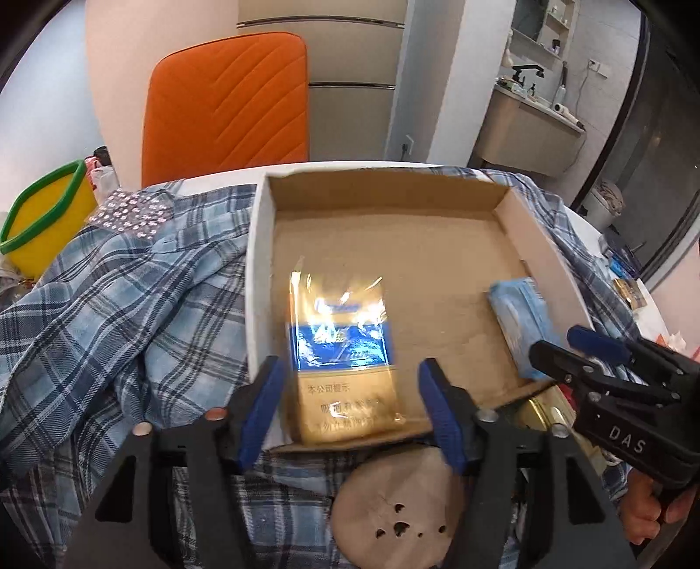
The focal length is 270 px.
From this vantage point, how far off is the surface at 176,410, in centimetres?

Estimated at 11.5 cm.

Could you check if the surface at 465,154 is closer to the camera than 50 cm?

no

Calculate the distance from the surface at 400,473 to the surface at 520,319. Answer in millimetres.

About 134 mm.

